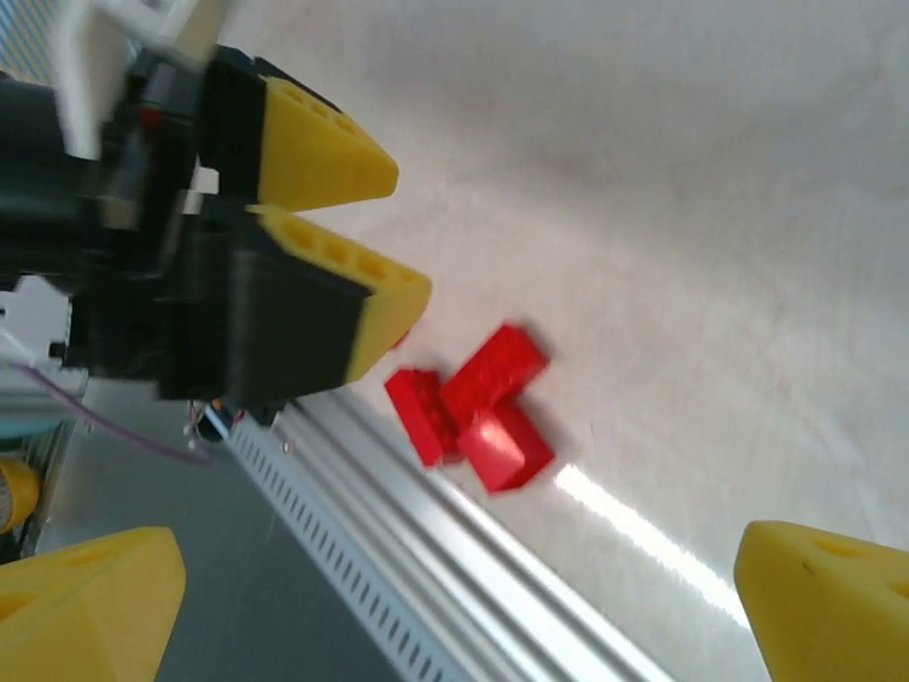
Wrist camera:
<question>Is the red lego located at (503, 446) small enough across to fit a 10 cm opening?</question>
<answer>Yes.</answer>
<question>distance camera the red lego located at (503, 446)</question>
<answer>29.9 cm.</answer>
